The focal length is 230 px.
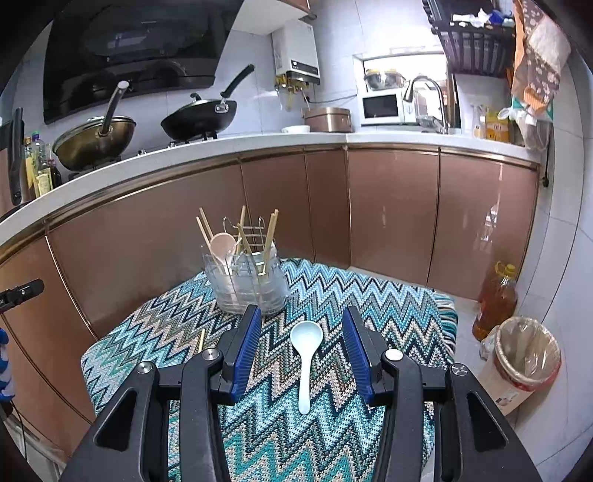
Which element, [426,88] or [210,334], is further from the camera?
[426,88]

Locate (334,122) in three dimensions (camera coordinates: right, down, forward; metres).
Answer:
(0.211, -0.827, 1.282)

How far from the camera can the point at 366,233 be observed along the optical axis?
1134mm

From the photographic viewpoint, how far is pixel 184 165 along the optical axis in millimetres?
491

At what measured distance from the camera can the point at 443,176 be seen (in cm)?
76.2

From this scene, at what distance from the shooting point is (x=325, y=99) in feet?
4.77

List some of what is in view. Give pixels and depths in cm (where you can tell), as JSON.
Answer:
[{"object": "lined waste bin", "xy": [524, 356]}, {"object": "zigzag-patterned cloth", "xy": [334, 426], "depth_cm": 20.6}, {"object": "clear utensil holder", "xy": [247, 280]}, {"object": "oil bottle", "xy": [497, 300]}, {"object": "white spoon", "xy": [305, 356], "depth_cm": 30.9}]

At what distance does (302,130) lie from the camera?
124.7 centimetres

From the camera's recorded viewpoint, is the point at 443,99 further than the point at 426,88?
No

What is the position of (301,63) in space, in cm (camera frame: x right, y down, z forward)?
(0.1, -128.0, 115.7)

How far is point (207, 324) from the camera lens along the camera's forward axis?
39.8 cm

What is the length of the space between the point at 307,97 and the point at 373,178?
100.4 centimetres

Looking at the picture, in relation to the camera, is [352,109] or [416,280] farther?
[352,109]

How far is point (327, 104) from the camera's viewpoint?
1.47 metres

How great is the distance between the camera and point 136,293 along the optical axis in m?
0.46

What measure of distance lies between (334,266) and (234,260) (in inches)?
32.84

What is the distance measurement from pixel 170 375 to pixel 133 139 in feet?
3.74

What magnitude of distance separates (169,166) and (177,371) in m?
0.54
